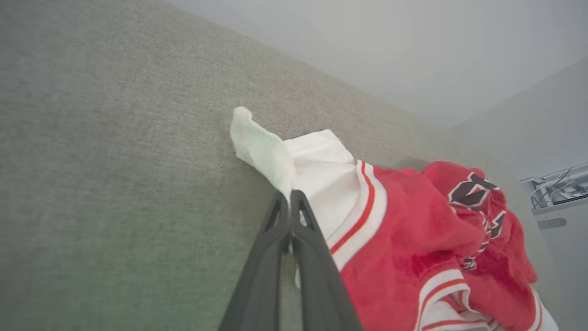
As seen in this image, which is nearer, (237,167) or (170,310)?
(170,310)

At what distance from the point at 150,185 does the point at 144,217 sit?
2.2cm

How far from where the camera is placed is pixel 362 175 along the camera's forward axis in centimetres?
18.9

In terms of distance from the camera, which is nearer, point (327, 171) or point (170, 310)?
point (170, 310)

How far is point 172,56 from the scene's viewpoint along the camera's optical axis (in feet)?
0.704

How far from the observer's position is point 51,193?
0.128 m

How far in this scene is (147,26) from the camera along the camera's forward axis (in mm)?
219

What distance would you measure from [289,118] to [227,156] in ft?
0.279

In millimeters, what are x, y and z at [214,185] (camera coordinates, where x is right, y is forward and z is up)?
(-59, 173, -20)

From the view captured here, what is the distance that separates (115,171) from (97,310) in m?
0.082

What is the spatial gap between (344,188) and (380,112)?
215mm

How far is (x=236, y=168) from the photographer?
7.36 inches

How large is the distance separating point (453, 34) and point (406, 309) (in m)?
0.430

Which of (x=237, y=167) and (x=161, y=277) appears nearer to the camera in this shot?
(x=161, y=277)

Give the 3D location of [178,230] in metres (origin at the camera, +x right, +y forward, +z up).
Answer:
(-0.075, 0.148, -0.047)

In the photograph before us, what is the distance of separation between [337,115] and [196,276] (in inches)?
8.86

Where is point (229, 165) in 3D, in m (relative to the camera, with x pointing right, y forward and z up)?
(-0.051, 0.186, -0.005)

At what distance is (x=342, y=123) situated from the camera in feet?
0.924

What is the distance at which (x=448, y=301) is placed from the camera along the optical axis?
0.599 ft

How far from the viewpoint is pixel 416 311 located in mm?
158

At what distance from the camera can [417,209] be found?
0.188 metres
